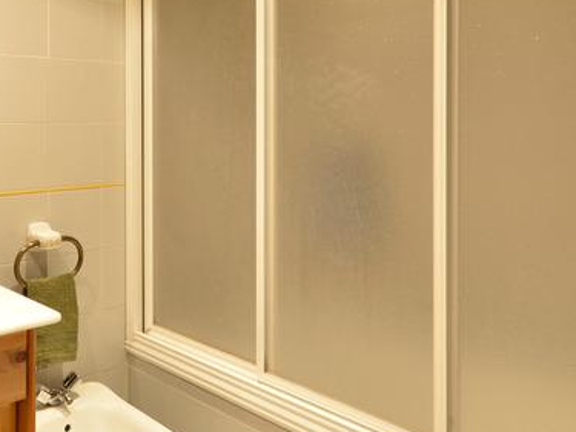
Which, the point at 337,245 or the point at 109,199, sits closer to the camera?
the point at 337,245

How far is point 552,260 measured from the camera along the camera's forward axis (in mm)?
1395

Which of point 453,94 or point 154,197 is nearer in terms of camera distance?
point 453,94

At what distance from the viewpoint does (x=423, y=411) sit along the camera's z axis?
5.18 feet

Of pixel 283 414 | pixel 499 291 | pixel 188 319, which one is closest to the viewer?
pixel 499 291

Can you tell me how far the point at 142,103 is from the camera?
7.12 ft

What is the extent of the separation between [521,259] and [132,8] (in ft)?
4.75

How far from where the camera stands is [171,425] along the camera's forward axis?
2.15 metres

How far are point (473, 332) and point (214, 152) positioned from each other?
900 millimetres

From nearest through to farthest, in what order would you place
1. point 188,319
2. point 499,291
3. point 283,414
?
point 499,291, point 283,414, point 188,319

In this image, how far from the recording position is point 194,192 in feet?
6.74

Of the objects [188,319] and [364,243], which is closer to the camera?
[364,243]

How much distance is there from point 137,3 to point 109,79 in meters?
0.28

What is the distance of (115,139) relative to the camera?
214 cm

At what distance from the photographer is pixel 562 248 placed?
1.38 m

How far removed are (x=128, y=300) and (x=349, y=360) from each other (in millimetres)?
889

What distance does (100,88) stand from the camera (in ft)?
6.79

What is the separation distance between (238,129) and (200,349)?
2.36 feet

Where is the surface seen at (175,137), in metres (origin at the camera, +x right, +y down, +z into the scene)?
(-0.37, -0.26, 2.09)

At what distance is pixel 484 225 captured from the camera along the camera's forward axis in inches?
57.7

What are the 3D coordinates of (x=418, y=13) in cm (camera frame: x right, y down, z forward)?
(29, -46, 149)

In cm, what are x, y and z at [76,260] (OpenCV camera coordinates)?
(-70, 15, 206)

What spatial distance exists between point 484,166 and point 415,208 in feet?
0.59
